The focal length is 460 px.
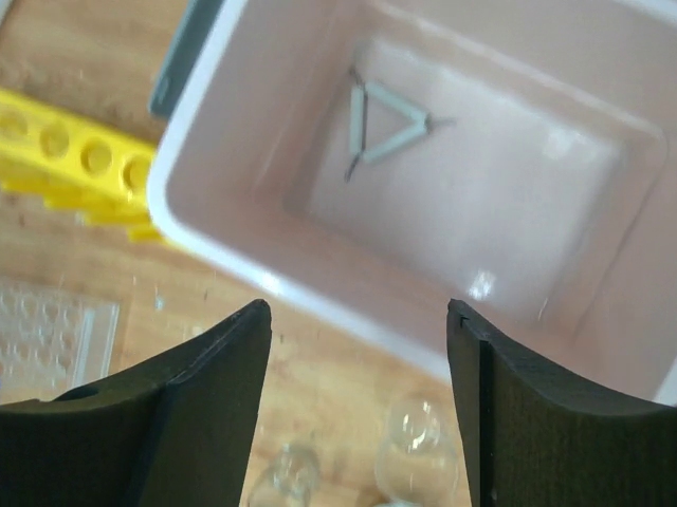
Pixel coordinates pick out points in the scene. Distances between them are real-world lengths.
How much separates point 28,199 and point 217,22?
0.955 ft

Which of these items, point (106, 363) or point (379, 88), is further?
point (106, 363)

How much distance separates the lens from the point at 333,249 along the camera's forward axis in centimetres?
35.2

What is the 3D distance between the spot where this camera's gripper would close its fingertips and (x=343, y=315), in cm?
8.4

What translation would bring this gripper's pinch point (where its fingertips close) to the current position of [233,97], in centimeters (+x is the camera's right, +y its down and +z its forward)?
(-6.6, -10.7, 11.2)

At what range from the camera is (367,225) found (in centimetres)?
36.8

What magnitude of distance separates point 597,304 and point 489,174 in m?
0.12

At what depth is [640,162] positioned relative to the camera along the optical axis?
0.31 meters

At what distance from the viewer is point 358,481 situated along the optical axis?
383mm

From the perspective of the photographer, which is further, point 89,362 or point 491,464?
point 89,362

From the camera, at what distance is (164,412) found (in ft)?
0.24

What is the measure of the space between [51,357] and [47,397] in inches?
1.56

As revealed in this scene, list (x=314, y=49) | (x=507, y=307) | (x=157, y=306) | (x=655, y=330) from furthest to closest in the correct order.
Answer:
(x=157, y=306) > (x=507, y=307) > (x=314, y=49) > (x=655, y=330)

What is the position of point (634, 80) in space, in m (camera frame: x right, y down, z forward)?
(0.177, -0.104, 0.255)

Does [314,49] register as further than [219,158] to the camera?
Yes

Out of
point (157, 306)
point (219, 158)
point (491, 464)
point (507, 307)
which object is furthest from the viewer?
point (157, 306)

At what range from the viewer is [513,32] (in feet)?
0.90

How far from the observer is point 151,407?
0.233 ft

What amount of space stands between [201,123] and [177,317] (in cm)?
21.0

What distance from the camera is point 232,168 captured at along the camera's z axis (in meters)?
0.30

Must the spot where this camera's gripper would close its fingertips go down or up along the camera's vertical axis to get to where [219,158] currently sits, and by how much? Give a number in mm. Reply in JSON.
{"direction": "up", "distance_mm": 75}

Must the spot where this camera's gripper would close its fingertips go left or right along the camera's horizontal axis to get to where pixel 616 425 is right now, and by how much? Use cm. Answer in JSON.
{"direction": "right", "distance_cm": 2.1}

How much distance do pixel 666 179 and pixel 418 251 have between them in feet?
0.59

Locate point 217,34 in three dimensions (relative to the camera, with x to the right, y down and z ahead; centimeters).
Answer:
(-6.1, -11.1, 23.5)

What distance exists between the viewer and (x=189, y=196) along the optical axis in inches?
10.37

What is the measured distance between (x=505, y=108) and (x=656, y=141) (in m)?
0.11

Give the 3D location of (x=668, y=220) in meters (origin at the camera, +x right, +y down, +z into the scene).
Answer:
(0.202, -0.020, 0.260)
